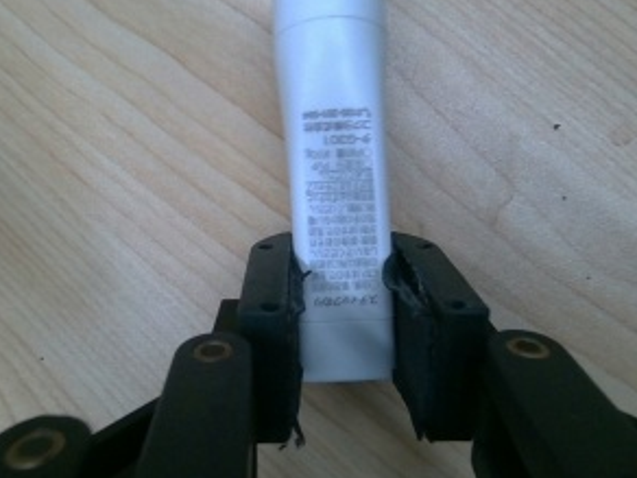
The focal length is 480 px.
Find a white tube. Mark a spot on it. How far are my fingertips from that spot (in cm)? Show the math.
Where the fingertips would meet: at (337, 265), depth ≈ 11.2 cm
White tube: at (328, 5), depth ≈ 7.4 cm
Ahead = object depth - fingertip depth = 7.4 - 11.2 = -3.8 cm
Right of the fingertips ≈ -0.4 cm
Down from the fingertips ≈ -4.3 cm
Total distance = sqrt(ahead^2 + right^2 + down^2) = sqrt((-3.8)^2 + (-0.4)^2 + (-4.3)^2) = 5.8 cm
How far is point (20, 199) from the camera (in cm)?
11.6
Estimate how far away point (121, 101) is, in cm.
11.6
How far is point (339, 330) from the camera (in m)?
0.079
